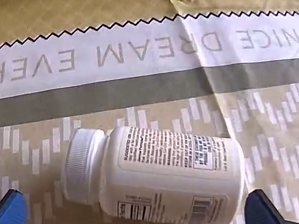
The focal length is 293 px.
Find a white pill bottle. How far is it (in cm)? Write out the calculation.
Position in the image: (157, 175)
Edge pixels: (63, 164), (246, 187)
Span in the image = sqrt((246 - 63)^2 + (187 - 164)^2) = 184 px
True span ≈ 8.3 cm
Depth = focal length * true span / span in the image = 293 * 8.3 / 184 = 13.2 cm
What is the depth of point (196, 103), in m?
0.188
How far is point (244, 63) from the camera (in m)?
0.203
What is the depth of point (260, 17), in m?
0.225
